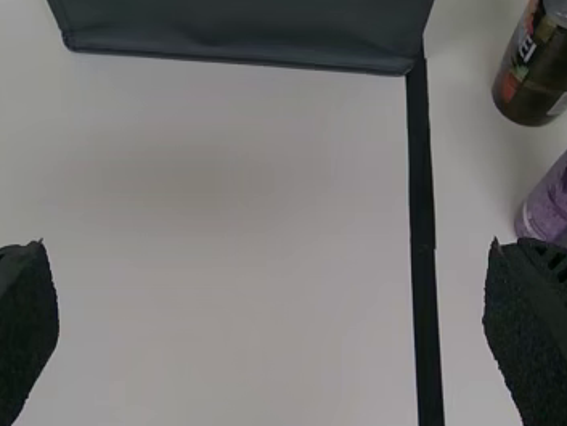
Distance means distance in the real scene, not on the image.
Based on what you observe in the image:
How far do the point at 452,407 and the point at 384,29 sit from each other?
0.946ft

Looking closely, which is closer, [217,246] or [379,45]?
[217,246]

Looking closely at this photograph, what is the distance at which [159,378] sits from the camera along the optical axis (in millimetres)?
424

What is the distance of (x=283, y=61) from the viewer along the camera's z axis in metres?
0.53

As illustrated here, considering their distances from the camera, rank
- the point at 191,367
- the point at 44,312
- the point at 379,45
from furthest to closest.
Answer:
the point at 379,45, the point at 191,367, the point at 44,312

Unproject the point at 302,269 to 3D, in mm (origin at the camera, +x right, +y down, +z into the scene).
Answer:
(15, 41, 460)

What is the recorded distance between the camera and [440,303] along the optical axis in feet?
1.48

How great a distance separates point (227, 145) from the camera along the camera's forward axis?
0.50 m

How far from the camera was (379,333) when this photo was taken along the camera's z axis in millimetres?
440

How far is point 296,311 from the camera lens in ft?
1.47

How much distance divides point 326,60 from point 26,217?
266mm

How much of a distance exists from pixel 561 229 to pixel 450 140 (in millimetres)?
126

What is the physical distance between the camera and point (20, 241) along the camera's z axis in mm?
465

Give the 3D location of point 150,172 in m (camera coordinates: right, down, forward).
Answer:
(-0.102, -0.031, 0.491)

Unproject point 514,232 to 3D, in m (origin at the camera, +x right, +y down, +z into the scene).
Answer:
(0.179, 0.015, 0.478)

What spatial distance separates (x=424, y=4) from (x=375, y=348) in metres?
0.26

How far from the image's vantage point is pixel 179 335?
1.435 feet

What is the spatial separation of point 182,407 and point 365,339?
13.1cm

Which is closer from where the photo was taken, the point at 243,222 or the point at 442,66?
the point at 243,222

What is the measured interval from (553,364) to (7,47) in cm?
55.0

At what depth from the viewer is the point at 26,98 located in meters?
0.52

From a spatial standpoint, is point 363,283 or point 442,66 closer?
point 363,283

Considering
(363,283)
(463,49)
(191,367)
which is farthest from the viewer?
(463,49)
